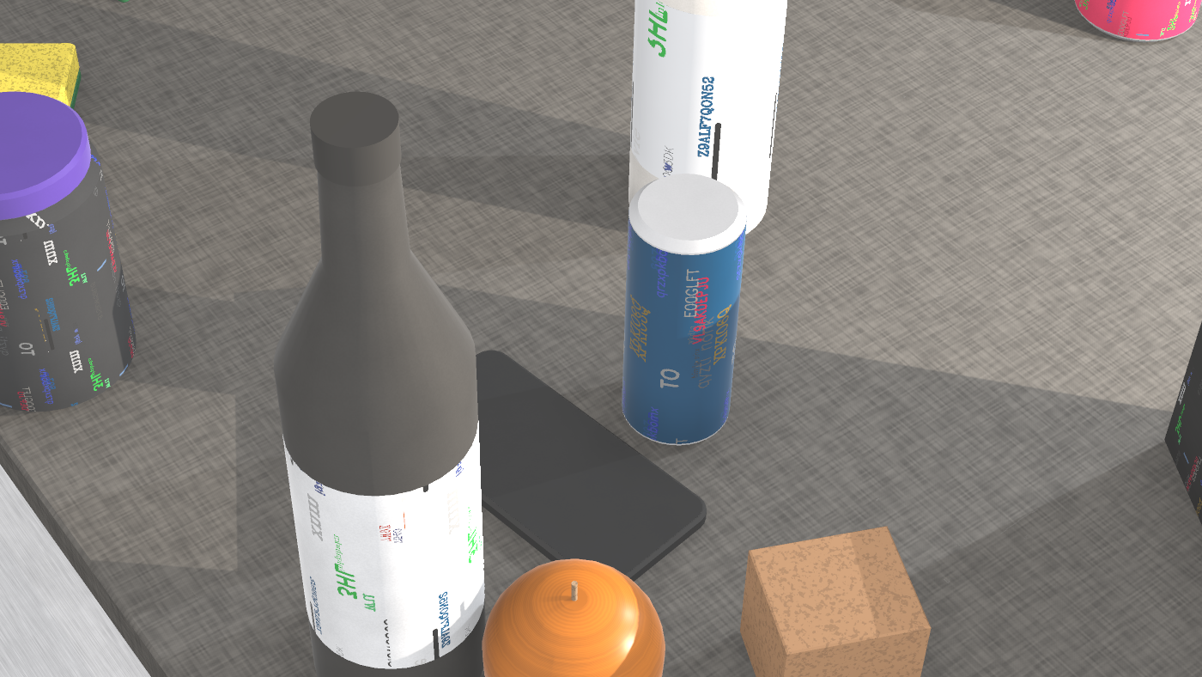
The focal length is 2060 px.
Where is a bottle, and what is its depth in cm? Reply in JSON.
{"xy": [380, 424], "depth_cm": 74.9}
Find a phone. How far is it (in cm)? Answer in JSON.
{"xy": [573, 477], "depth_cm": 97.1}
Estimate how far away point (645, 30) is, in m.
1.022
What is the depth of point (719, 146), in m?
1.050
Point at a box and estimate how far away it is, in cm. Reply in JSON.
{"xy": [833, 609], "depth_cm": 85.6}
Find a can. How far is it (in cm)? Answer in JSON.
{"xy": [682, 307], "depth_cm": 92.6}
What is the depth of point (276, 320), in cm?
105.3
